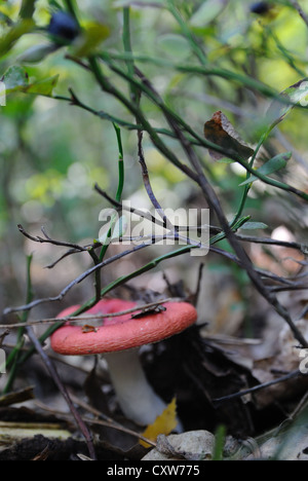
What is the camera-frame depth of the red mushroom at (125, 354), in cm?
32.7
